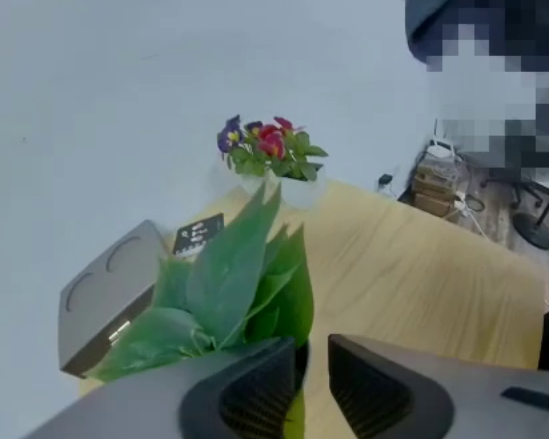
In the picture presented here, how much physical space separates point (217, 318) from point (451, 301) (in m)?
0.267

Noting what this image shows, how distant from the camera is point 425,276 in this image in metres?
0.215

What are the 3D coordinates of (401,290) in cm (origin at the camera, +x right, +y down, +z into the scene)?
(16.0, 9.0, 21.2)

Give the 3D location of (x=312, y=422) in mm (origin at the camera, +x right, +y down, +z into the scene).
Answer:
(28, 196, 136)

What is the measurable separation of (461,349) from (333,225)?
9.99 inches

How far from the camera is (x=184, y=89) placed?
0.331 m

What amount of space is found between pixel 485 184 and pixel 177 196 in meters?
2.438

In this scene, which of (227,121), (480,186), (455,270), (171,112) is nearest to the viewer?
(455,270)

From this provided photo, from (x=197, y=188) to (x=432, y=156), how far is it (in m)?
1.599

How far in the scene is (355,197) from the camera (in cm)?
36.6

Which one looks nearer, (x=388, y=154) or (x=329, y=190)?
(x=329, y=190)

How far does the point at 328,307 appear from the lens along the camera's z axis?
224mm

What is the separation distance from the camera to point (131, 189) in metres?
0.339

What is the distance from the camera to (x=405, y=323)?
0.594 feet

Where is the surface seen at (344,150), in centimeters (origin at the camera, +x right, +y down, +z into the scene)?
(25.0, -25.8, 69.5)

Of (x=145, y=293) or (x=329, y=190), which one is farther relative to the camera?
(x=329, y=190)

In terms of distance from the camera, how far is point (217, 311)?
101 millimetres

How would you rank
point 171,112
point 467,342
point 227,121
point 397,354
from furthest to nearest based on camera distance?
point 227,121, point 171,112, point 467,342, point 397,354

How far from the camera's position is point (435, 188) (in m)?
1.179

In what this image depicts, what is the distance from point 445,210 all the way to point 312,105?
1.317 meters

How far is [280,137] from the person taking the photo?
0.303 metres

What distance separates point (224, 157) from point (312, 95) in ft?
1.052

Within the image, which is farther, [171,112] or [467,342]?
[171,112]
